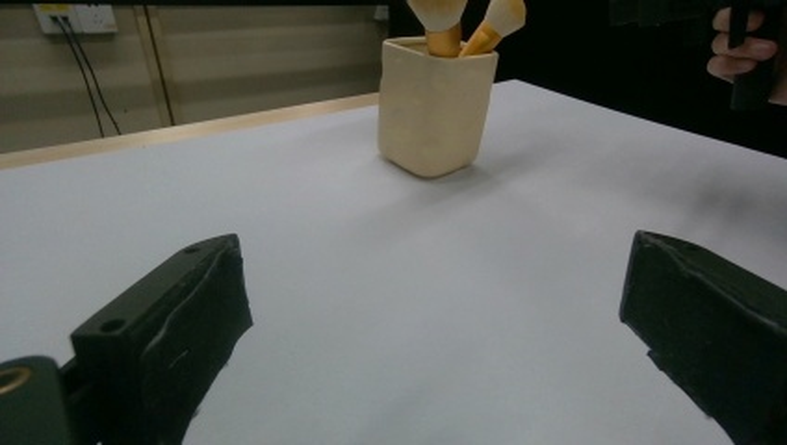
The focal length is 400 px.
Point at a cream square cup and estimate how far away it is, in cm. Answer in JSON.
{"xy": [435, 88], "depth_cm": 32.1}
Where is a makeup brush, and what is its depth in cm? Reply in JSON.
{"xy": [446, 19], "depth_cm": 28.1}
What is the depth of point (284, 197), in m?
0.330
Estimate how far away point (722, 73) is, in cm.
33.6
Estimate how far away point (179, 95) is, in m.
1.394
